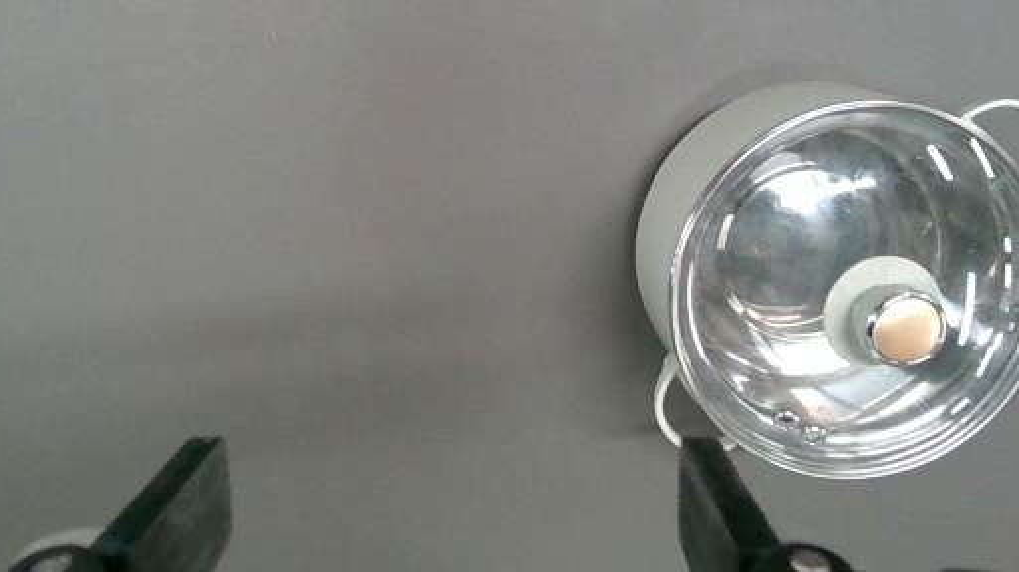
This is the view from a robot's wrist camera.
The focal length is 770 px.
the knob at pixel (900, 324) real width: 0.038 m.
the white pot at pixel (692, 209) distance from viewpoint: 0.474 m.
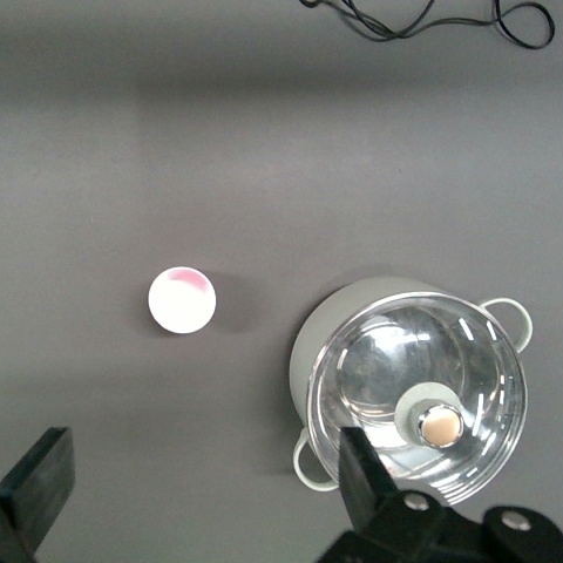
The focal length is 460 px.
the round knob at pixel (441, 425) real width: 0.040 m.
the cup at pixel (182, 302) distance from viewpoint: 0.567 m.
